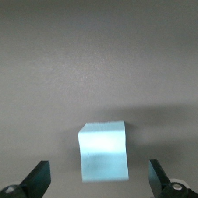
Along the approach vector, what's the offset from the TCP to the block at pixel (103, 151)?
40 mm

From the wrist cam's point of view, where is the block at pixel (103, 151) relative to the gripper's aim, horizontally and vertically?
2 mm right, 6 mm up

